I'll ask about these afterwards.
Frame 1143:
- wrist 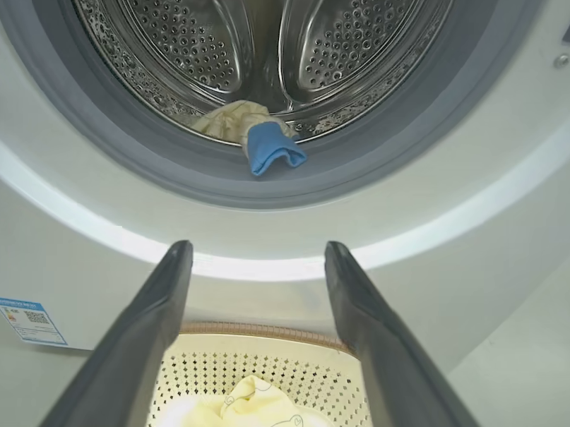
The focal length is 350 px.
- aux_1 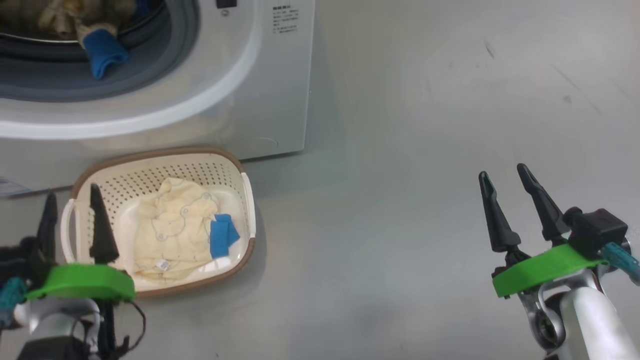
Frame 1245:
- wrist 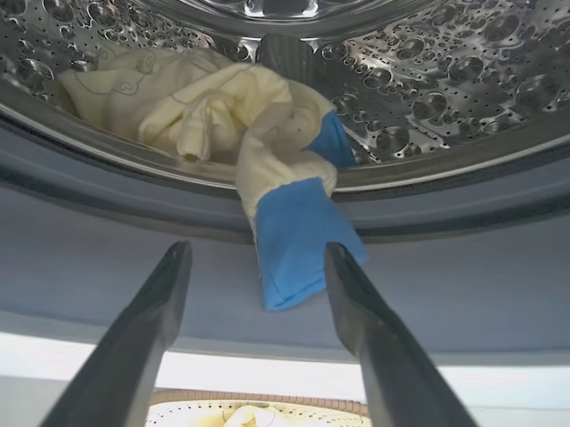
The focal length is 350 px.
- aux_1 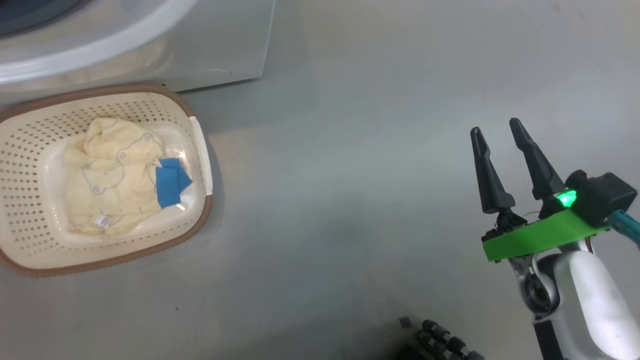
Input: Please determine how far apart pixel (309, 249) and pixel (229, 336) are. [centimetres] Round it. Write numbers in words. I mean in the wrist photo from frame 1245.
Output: Six centimetres.
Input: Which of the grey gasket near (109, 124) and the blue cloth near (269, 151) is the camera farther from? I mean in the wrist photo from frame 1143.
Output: The blue cloth.
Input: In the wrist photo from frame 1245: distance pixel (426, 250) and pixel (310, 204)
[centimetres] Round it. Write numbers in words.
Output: Six centimetres.
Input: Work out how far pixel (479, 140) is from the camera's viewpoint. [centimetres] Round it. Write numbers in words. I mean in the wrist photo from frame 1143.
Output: Twenty-five centimetres.
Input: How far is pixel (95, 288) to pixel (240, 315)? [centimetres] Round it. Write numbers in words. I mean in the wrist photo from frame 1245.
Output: Seven centimetres.
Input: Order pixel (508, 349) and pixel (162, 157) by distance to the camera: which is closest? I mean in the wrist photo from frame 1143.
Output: Pixel (162, 157).
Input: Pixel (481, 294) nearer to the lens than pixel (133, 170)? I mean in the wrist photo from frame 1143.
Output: Nope.
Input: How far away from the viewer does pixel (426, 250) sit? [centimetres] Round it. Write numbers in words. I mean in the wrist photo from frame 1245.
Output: Seventeen centimetres.
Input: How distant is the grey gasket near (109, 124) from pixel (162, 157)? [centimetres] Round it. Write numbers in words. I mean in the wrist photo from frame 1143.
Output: Five centimetres.
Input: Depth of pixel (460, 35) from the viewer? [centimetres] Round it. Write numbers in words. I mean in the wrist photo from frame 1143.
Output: Twenty-two centimetres.
